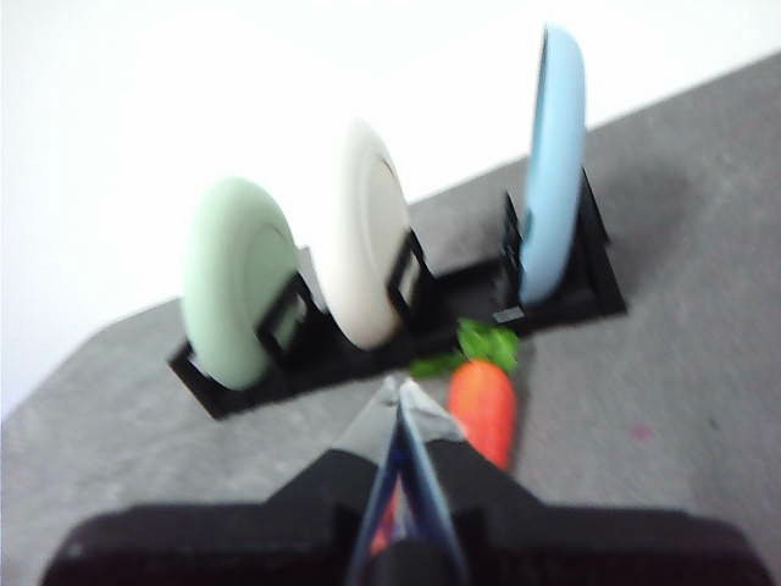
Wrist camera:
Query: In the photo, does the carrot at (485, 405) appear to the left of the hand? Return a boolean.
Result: false
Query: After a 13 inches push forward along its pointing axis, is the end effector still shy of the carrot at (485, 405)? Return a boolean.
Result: false
